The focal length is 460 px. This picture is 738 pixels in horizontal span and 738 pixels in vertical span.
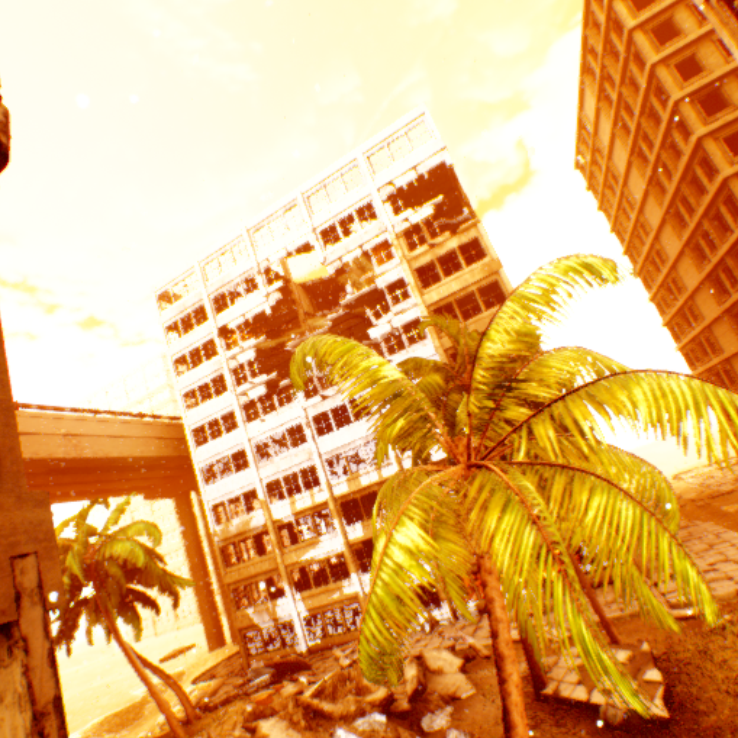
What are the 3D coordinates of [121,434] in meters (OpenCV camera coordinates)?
(-18.00, 4.79, 32.18)

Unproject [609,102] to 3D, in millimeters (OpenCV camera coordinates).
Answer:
(20436, -22672, 42993)

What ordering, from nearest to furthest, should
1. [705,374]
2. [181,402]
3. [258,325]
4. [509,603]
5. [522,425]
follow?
1. [522,425]
2. [509,603]
3. [181,402]
4. [258,325]
5. [705,374]

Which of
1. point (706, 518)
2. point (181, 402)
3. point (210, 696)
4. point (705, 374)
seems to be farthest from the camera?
point (705, 374)

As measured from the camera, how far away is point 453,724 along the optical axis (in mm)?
13478

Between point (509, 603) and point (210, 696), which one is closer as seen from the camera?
point (509, 603)

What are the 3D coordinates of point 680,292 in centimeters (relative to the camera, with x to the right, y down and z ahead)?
(2755, -661, 4379)

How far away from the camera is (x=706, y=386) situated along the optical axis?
5.05 m

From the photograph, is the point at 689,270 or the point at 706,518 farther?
the point at 689,270

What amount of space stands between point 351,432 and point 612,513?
2519 centimetres

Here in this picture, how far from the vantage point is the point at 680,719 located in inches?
447

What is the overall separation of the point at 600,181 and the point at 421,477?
175 feet

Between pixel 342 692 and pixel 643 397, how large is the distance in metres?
15.1

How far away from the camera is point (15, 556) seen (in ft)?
7.83

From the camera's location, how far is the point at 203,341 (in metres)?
35.5

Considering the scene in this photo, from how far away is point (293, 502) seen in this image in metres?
30.5

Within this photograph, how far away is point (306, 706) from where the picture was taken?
1364 cm

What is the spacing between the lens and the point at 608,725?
38.6 ft

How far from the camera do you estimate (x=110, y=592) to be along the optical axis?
2074 cm

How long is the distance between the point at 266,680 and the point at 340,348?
2447 cm

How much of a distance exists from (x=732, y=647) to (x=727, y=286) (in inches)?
1235

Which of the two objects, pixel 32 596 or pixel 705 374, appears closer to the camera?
pixel 32 596

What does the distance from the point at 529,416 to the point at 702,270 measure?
134 feet
